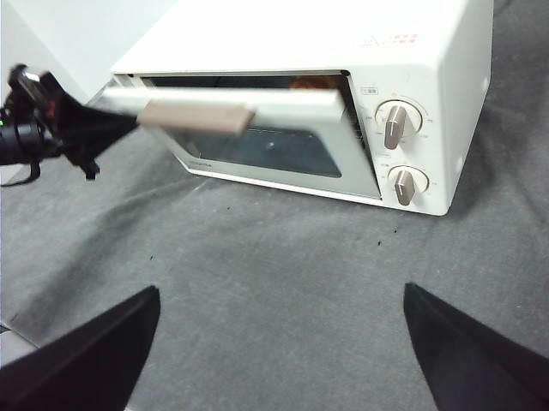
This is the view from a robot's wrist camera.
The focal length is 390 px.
Tell me the distance from the viewpoint to the spot at pixel column 329, row 113.

319 millimeters

distance from camera to the spot at pixel column 249, row 316?

419 millimeters

In terms of distance to the camera, which is greater: the spot at pixel column 494, row 119 or the spot at pixel column 364, row 372?

the spot at pixel column 494, row 119

please estimate depth for the spot at pixel column 133, row 37

1153 millimeters

What's the spatial distance between the spot at pixel column 249, row 316 and the spot at pixel column 364, row 372?

134 millimeters

